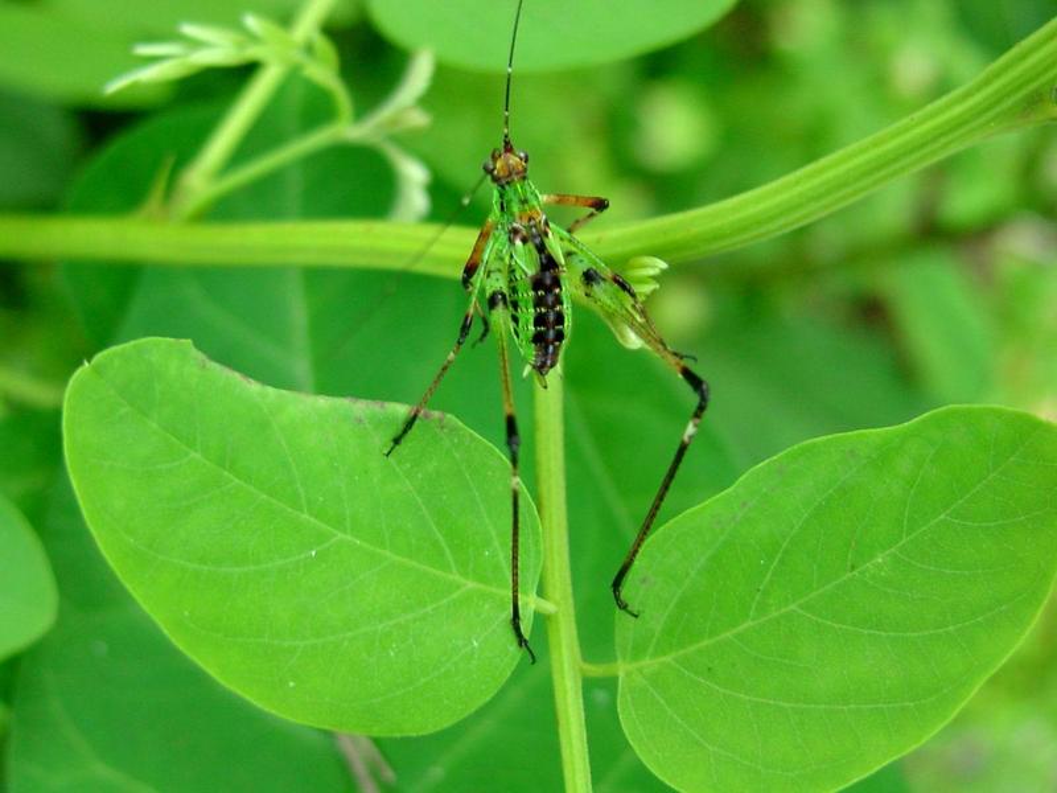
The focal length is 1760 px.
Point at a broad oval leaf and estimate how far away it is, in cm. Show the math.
Location: (301, 537)
Edges: (68, 402), (515, 660)
Apparent size = sqrt((515 - 68)^2 + (660 - 402)^2) = 516 px
True size: about 3.6 cm
Depth = focal length * true size / apparent size = 1760 * 3.6 / 516 = 12.3 cm
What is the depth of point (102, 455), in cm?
12.2
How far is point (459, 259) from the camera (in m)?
0.144
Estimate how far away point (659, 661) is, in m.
0.128
